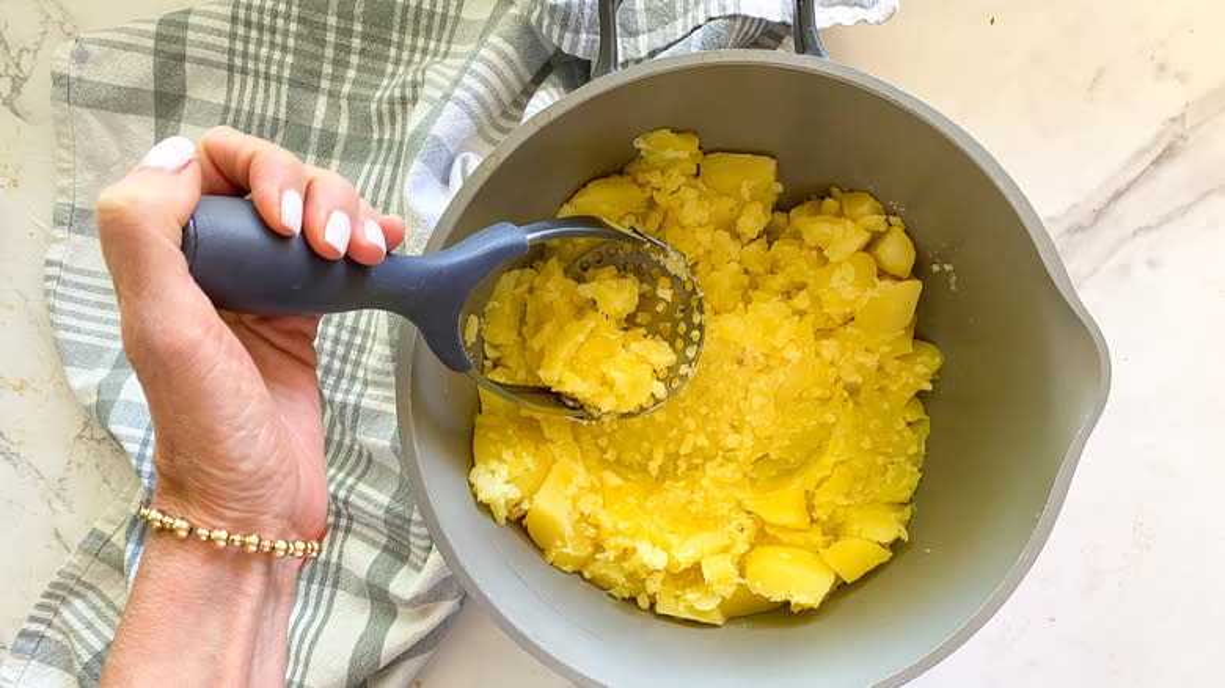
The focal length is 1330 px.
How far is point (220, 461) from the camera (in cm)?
44.5
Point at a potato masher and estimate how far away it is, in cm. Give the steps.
Location: (437, 286)
Edges: (187, 258), (701, 314)
Size in pixels = sqrt((701 - 187)^2 + (314 - 258)^2) = 517 px
True size ≈ 17.3 cm
Distance = focal length * true size / size in pixels = 1330 * 17.3 / 517 = 44.5 cm
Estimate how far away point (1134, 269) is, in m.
0.581
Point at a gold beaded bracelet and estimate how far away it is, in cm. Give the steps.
Location: (226, 536)
Edges: (137, 517), (318, 555)
Size in pixels = sqrt((318 - 137)^2 + (555 - 517)^2) = 185 px
True size ≈ 6.4 cm
Distance = focal length * true size / size in pixels = 1330 * 6.4 / 185 = 46.0 cm
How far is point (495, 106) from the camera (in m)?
0.580
